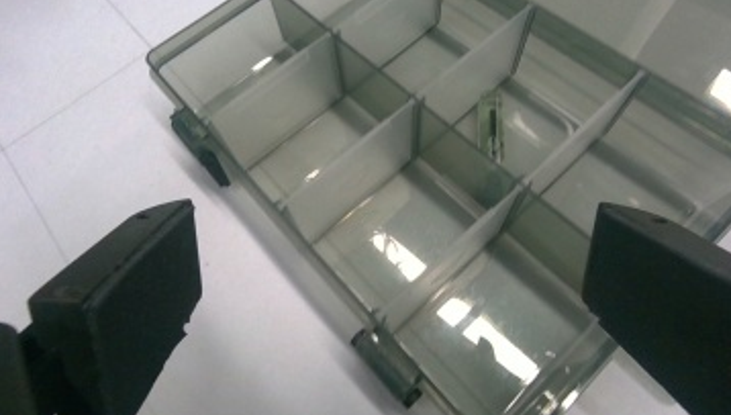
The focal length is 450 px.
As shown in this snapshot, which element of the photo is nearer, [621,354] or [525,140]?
[621,354]

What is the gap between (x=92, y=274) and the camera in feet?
0.21

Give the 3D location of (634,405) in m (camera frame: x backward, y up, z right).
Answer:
(-0.152, -0.066, 0.090)

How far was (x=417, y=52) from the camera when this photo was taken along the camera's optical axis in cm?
22.1

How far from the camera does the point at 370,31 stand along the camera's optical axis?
194 millimetres

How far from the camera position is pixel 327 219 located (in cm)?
17.7

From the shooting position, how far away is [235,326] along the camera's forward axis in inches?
6.84

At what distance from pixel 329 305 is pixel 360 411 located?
40 millimetres

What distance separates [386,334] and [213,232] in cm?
9.9

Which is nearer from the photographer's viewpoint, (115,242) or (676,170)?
(115,242)

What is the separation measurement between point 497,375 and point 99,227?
0.584 ft

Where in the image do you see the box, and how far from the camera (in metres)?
[409,191], 0.189 metres

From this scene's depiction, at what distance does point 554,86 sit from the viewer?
20.5 centimetres

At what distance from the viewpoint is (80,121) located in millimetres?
222

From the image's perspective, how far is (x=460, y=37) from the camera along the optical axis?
0.22 meters

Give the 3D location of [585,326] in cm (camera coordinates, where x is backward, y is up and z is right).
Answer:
(-16.2, -4.2, 7.9)

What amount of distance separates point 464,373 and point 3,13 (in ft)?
1.08

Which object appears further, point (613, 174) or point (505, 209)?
point (613, 174)
